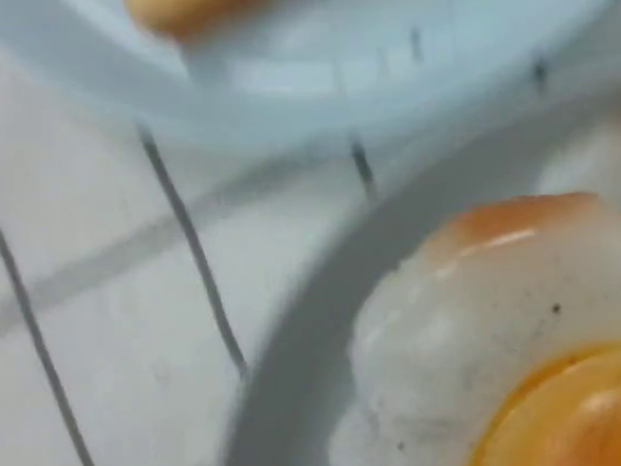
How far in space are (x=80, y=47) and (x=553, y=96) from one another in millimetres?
98

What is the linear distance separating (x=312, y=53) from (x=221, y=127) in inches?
0.95

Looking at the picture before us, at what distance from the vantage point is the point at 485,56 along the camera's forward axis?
0.196m

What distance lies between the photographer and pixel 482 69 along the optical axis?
0.642ft

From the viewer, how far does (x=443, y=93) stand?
0.197 metres

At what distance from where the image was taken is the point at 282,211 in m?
0.215

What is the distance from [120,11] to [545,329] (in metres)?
0.145

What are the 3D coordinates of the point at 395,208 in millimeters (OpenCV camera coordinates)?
(16, -5, 190)

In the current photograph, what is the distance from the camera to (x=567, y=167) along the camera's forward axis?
0.187 meters

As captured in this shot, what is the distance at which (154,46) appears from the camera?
0.724 feet

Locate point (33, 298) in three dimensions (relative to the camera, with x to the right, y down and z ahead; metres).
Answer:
(-0.059, 0.014, 0.232)

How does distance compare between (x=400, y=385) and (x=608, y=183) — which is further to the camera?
(x=608, y=183)

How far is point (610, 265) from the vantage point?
0.344ft

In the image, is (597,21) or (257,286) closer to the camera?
(597,21)

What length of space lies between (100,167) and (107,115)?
1.1cm

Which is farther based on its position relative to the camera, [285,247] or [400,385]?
[285,247]

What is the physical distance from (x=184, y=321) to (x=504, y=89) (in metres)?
0.083

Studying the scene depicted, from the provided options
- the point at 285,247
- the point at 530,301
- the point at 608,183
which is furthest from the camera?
the point at 285,247

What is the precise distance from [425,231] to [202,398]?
0.061m

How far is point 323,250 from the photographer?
194 millimetres

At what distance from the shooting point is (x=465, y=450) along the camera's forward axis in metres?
0.108

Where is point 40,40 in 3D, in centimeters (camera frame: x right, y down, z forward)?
(-5.3, -3.8, 22.0)

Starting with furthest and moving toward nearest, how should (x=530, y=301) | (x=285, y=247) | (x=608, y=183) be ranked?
(x=285, y=247)
(x=608, y=183)
(x=530, y=301)
